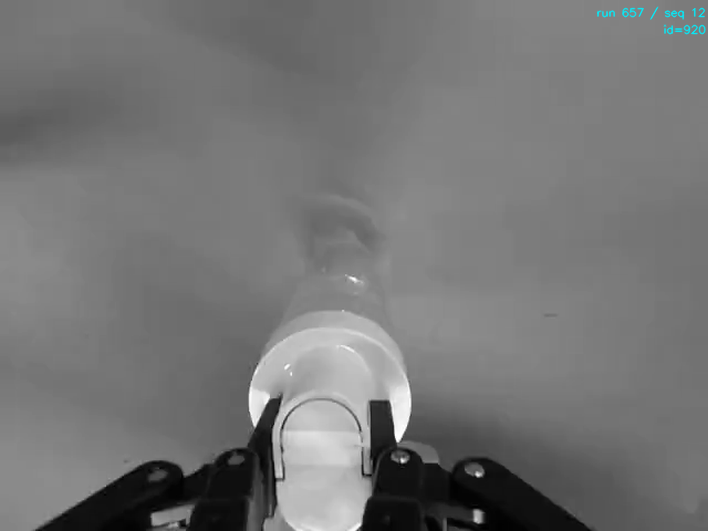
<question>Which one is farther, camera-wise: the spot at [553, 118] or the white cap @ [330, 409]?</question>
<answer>spot at [553, 118]</answer>
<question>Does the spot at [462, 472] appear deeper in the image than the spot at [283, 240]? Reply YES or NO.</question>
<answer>NO</answer>
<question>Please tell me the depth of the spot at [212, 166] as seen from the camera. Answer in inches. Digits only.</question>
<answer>14.8</answer>
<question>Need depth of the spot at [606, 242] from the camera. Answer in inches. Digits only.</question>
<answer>14.8</answer>
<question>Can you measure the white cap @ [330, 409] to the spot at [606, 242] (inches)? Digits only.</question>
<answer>13.5</answer>
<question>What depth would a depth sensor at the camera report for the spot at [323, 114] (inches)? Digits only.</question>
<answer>14.3</answer>
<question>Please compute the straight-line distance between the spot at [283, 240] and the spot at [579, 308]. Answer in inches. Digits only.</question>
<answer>10.8</answer>
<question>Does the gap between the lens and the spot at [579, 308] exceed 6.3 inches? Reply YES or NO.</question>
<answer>YES</answer>
